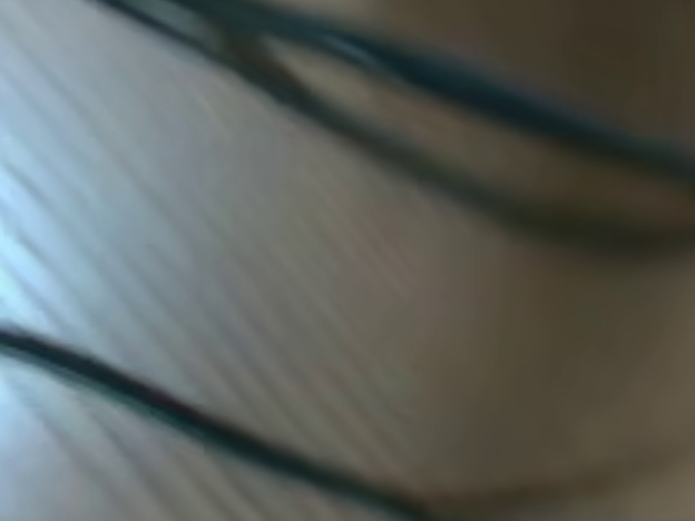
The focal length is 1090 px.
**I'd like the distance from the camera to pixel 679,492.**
It's roughly 11.3 inches from the lens.

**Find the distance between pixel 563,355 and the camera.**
Pixel 563,355 sits about 10.7 inches away.

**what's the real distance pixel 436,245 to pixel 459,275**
They're about 0.4 inches apart.

